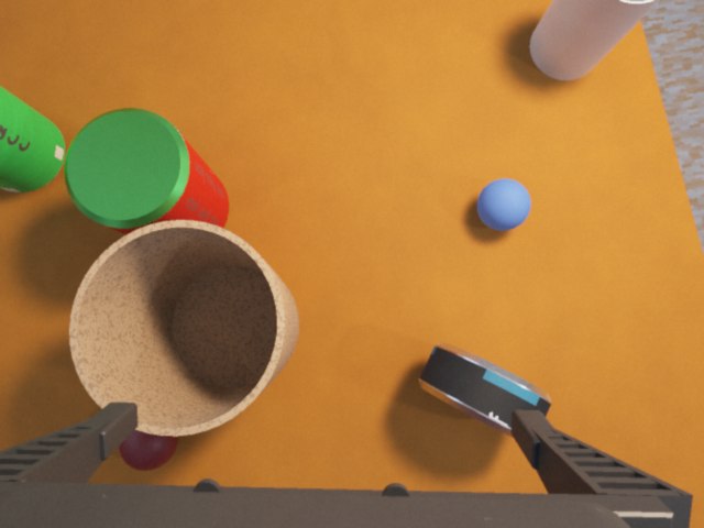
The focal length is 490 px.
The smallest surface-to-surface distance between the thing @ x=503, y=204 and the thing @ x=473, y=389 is 97 mm.
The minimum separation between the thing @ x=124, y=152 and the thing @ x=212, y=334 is 10 mm.
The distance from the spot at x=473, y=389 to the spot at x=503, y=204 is 140 mm.
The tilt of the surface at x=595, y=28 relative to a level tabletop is 90°.
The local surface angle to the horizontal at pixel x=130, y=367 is 88°.
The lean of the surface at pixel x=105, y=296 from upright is 2°.
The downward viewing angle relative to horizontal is 83°.
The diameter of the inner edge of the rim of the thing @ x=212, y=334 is 104 mm.
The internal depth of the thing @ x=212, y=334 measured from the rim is 129 mm.
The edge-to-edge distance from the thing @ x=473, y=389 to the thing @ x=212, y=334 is 91 mm.
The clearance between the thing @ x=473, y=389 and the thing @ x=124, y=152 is 184 mm.
